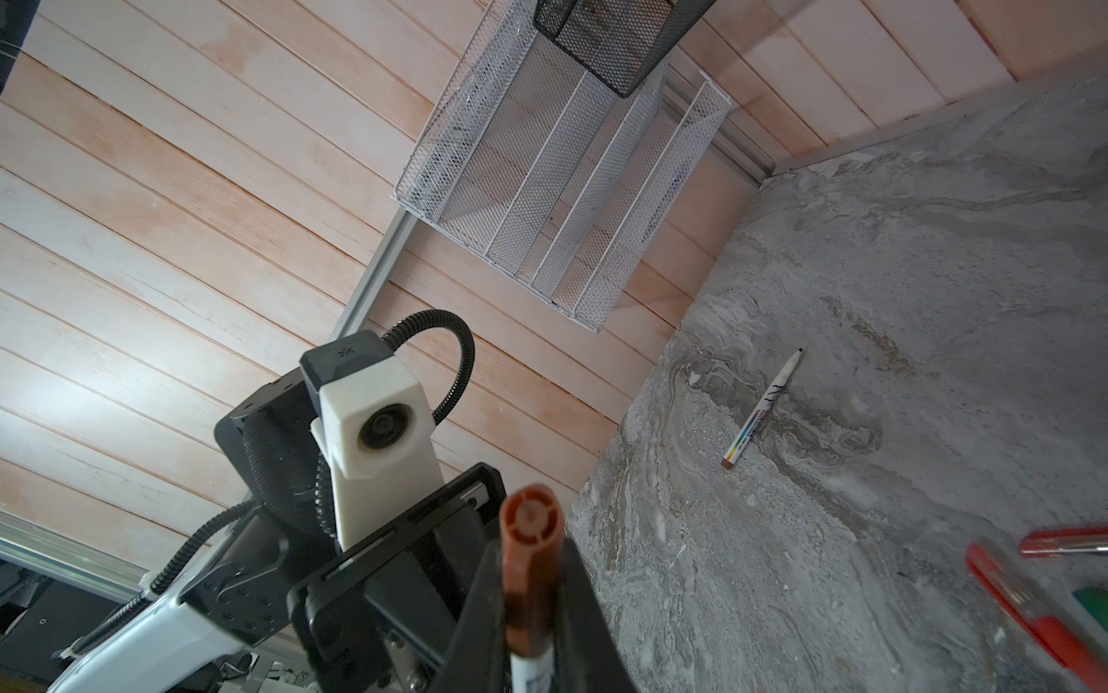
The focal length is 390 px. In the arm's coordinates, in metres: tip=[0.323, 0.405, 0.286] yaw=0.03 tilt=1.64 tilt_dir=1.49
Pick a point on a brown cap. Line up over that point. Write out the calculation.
Brown cap: pixel (532, 521)
Spot straight below the gripper: below the image
Error right in the image ≈ 0.022 m
Error up in the image ≈ -0.013 m (measured parallel to the ground, though from here the point appears above the landing spot)
Image right, in the arm's axes = (cos(yaw), sin(yaw)) = (cos(0.03), sin(0.03)) = (1.000, 0.030)
Image up, in the arm's axes = (-sin(yaw), cos(yaw)) = (-0.030, 1.000)
Move = error right * image right + error up * image up = 0.022 * (1.000, 0.030) + (-0.013) * (-0.030, 1.000) = (0.022, -0.012) m
Goal = tip + move = (0.323, 0.405) + (0.022, -0.012) = (0.345, 0.393) m
Length of the move = sqrt(0.022^2 + (-0.012)^2) = 0.025 m
Lined up already (within 0.02 m)? 0.025 >= 0.02, so no
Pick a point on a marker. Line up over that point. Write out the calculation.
Marker: pixel (771, 395)
Spot straight below the gripper: below the image
Error right in the image ≈ 0.056 m
Error up in the image ≈ 0.264 m
Image right, in the arm's axes = (cos(yaw), sin(yaw)) = (cos(0.03), sin(0.03)) = (1.000, 0.030)
Image up, in the arm's axes = (-sin(yaw), cos(yaw)) = (-0.030, 1.000)
Move = error right * image right + error up * image up = 0.056 * (1.000, 0.030) + 0.264 * (-0.030, 1.000) = (0.048, 0.266) m
Goal = tip + move = (0.323, 0.405) + (0.048, 0.266) = (0.371, 0.671) m
Length of the move = sqrt(0.048^2 + 0.266^2) = 0.270 m
Lined up already (within 0.02 m)? 0.270 >= 0.02, so no
